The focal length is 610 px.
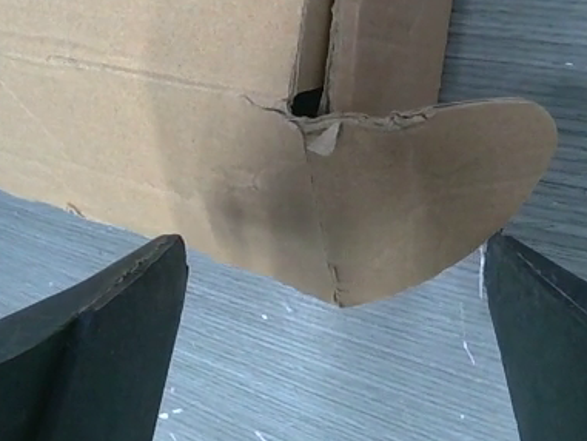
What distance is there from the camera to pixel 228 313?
0.240 meters

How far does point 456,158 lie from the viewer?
0.402 feet

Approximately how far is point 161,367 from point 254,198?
0.042m

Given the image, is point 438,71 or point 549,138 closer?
point 549,138

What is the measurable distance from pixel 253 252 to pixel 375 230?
0.036m

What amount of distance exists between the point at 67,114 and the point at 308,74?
0.274 feet

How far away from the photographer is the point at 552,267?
0.377 feet

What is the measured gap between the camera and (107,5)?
0.494 feet

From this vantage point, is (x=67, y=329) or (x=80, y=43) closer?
(x=67, y=329)

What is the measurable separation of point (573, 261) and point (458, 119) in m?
0.077

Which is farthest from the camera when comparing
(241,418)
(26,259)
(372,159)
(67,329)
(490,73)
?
(26,259)

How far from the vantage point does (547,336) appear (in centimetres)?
10.3

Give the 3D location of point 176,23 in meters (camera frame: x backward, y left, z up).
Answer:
(-0.138, 0.027, 0.045)

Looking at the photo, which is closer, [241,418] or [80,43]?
[80,43]

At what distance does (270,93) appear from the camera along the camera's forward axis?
12.4 cm

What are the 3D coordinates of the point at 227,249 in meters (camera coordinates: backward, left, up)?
(-0.161, 0.017, -0.007)

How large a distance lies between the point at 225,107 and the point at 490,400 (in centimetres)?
12.5

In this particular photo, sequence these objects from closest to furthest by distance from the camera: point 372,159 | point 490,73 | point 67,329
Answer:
point 67,329
point 372,159
point 490,73

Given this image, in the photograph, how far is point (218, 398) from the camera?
25.1 centimetres

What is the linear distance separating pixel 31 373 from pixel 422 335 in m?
0.140

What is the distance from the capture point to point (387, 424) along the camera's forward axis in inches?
8.31

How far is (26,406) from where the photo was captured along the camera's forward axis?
0.265 feet

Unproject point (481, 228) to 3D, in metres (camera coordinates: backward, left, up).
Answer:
(-0.136, -0.043, -0.002)
